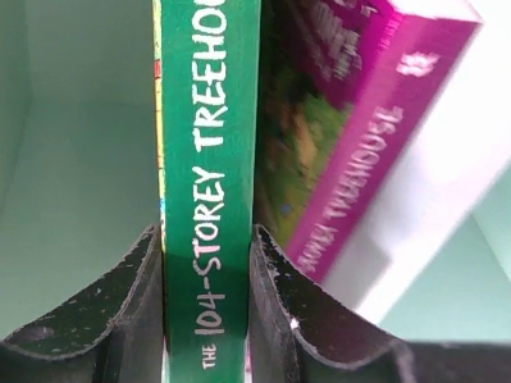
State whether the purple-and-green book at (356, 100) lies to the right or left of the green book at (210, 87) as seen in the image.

right

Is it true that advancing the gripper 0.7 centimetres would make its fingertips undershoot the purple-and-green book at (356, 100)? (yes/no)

yes

